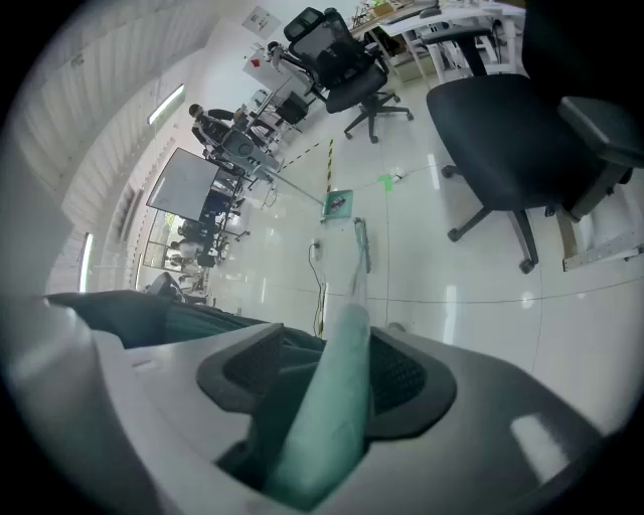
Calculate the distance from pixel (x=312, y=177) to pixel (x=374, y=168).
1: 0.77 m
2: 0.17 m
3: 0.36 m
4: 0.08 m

1: 0.77 m

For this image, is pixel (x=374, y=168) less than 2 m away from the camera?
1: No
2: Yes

2: Yes

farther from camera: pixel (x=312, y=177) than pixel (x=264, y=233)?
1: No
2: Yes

1: No

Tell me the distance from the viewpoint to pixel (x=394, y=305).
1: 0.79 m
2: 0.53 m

1: 0.79 m

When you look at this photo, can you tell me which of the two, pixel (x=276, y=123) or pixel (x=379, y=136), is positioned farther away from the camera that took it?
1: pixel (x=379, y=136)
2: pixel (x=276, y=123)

2: pixel (x=276, y=123)

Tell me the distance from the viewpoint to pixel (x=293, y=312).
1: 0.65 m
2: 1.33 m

2: 1.33 m

